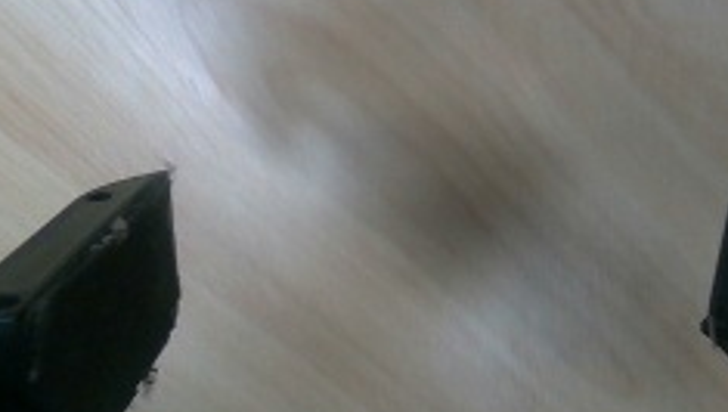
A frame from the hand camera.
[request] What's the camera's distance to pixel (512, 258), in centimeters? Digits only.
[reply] 14.0
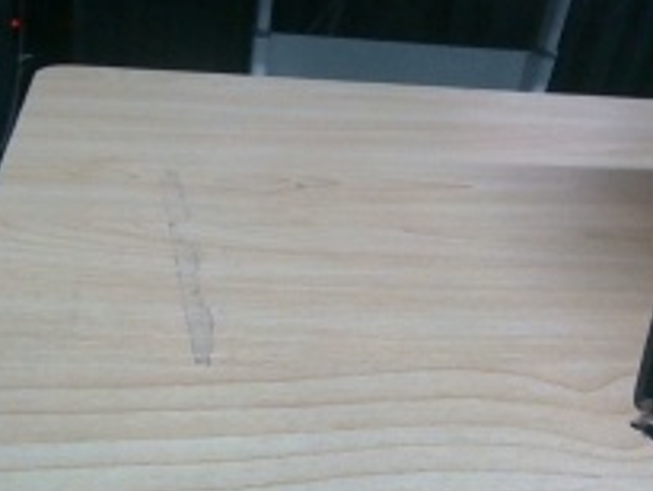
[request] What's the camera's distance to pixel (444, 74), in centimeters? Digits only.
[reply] 134.4
